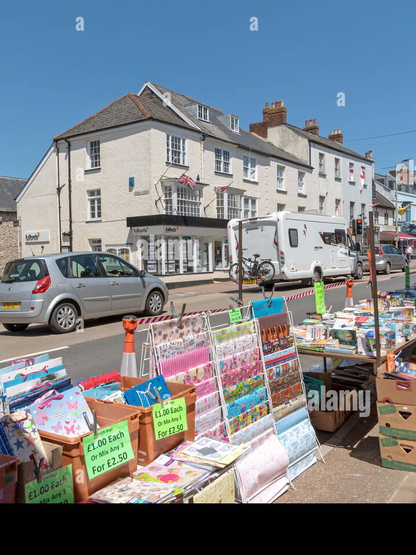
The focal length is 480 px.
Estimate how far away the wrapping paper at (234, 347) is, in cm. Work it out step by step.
Edge pixels: (216, 351), (257, 339)
True size ≈ 37.1 cm
Size in the image = √((257 - 216)² + (351 - 339)²) = 43 px
Distance = focal length · true size / size in the image = 480 · 37.1 / 43 = 414.1 cm
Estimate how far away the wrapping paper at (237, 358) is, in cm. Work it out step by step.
Edge pixels: (219, 366), (259, 352)
True size ≈ 36.0 cm
Size in the image = √((259 - 219)² + (366 - 352)²) = 42 px
Distance = focal length · true size / size in the image = 480 · 36.0 / 42 = 411.4 cm
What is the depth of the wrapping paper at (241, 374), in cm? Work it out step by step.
Edge pixels: (221, 382), (262, 366)
True size ≈ 36.7 cm
Size in the image = √((262 - 221)² + (382 - 366)²) = 44 px
Distance = focal length · true size / size in the image = 480 · 36.7 / 44 = 400.4 cm
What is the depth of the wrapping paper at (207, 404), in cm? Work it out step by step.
Edge pixels: (195, 408), (219, 398)
True size ≈ 20.3 cm
Size in the image = √((219 - 195)² + (408 - 398)²) = 26 px
Distance = focal length · true size / size in the image = 480 · 20.3 / 26 = 374.8 cm
